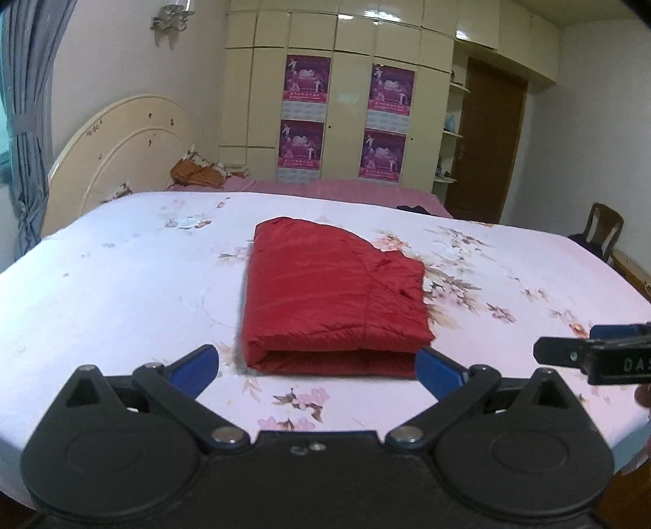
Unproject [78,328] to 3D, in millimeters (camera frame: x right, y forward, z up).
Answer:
(-346, 331, -73)

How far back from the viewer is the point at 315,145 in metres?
2.614

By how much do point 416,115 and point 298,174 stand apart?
4.115 feet

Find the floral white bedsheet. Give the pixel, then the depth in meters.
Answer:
(121, 285), 0.433 meters

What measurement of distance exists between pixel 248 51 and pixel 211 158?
1080 mm

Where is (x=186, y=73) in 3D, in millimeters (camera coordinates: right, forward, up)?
(-951, 1653, 1465)

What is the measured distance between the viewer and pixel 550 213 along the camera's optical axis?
8.267 ft

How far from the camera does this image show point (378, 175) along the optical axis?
2.731 meters

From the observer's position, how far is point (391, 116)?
243.5 cm

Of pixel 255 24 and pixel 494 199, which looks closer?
pixel 255 24

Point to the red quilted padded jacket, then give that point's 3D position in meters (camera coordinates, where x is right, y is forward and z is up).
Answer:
(337, 301), at (0.021, 0.339, -0.026)

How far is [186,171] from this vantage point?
1.844 meters

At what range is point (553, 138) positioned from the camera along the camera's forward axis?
90.77 inches

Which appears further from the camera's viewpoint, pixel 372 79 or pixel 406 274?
pixel 372 79

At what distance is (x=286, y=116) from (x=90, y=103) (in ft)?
6.117

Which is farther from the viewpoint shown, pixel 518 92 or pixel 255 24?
pixel 518 92

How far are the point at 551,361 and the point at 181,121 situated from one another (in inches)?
88.32

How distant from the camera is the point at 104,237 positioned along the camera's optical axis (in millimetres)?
571

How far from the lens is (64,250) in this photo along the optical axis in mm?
493
